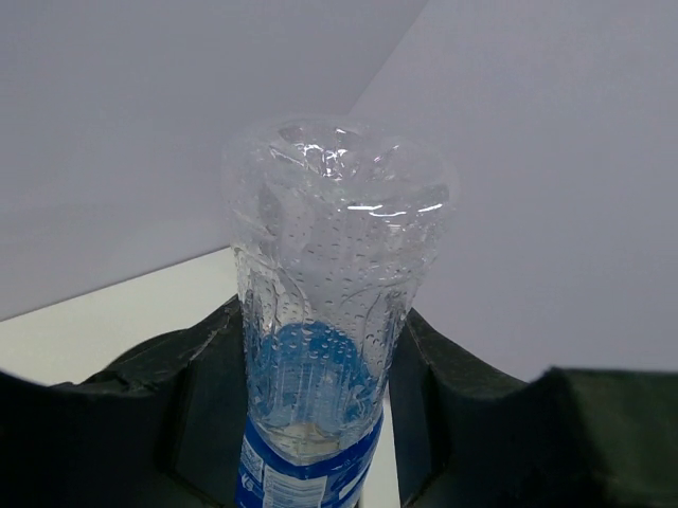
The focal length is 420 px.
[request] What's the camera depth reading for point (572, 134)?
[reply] 53.7 cm
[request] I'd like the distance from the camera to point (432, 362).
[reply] 8.6 cm
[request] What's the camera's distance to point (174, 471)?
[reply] 7.1 cm
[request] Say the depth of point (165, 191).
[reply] 49.8 cm
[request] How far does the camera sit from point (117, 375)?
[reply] 7.6 cm
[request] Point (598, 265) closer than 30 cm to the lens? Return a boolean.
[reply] False
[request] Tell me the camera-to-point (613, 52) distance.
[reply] 49.4 cm
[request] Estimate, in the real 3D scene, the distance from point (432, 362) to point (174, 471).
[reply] 5.2 cm
